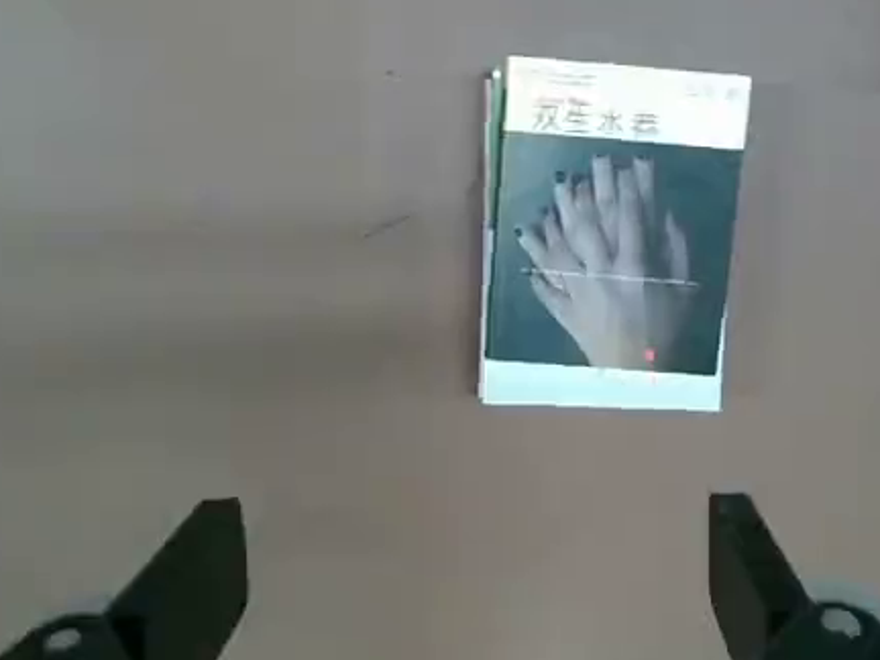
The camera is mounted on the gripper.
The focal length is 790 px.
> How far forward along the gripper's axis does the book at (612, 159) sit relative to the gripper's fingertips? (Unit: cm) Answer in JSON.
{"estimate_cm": 39.1}
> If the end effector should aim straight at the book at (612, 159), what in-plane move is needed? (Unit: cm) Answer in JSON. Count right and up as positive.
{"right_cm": 6.5, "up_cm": 5.3}
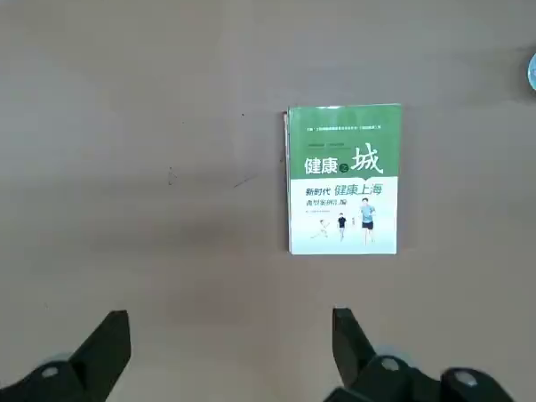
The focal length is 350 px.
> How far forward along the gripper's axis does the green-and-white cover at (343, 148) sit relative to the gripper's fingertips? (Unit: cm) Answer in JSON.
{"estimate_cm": 39.9}
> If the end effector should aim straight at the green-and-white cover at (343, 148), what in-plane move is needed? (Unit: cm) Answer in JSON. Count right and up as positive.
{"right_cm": 15.0, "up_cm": 7.4}
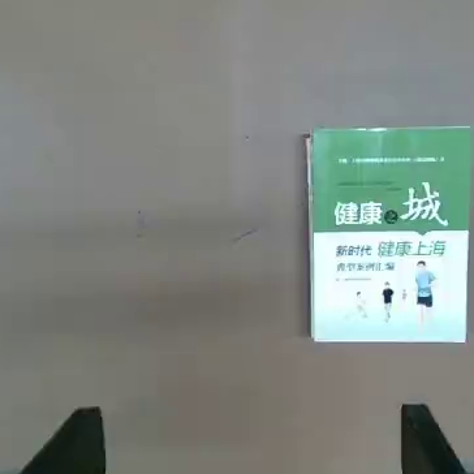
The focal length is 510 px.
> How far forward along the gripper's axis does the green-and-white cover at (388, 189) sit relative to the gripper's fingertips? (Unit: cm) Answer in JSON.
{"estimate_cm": 40.6}
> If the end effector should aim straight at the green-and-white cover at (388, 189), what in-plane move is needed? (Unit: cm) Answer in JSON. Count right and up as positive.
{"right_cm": 12.1, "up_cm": 5.4}
